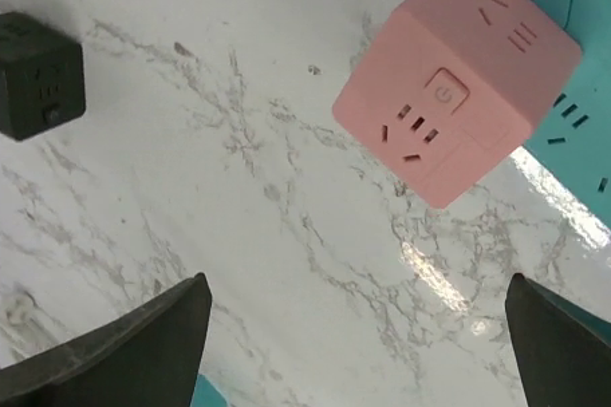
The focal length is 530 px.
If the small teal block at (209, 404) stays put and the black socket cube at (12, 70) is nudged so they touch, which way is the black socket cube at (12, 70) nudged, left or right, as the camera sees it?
Right.
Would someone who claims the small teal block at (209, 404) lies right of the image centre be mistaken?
Yes.
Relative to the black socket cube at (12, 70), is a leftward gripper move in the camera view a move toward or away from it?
Toward.
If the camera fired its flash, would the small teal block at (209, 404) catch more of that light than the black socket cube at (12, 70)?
No.
